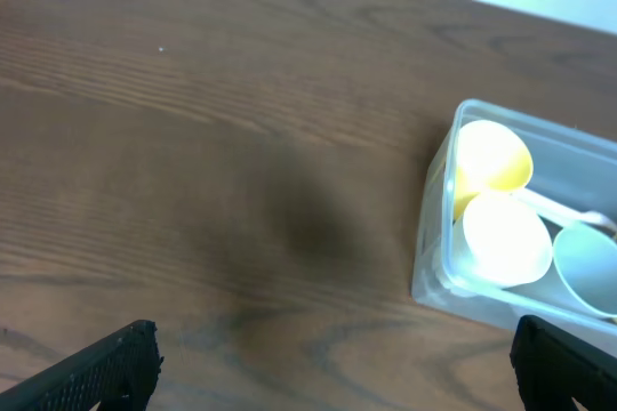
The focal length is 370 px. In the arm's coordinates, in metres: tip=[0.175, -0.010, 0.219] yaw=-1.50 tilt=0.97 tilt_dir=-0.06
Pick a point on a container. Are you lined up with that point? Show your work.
Container: at (595, 175)
Going straight down, the gripper lands at: (269, 385)
Gap right in the image ≈ 0.316 m
Gap up in the image ≈ 0.200 m
Image right, in the arm's axes = (cos(yaw), sin(yaw)) = (cos(-1.50), sin(-1.50)) = (0.071, -0.997)
Image up, in the arm's axes = (-sin(yaw), cos(yaw)) = (0.997, 0.071)
Move = gap right * image right + gap up * image up = 0.316 * (0.071, -0.997) + 0.200 * (0.997, 0.071) = (0.222, -0.301) m
New position = tip + move = (0.175, -0.010) + (0.222, -0.301) = (0.397, -0.311) m
Length of the move = sqrt(0.222^2 + (-0.301)^2) = 0.374 m
Lined up (within 0.02 m)? 0.374 >= 0.02, so no
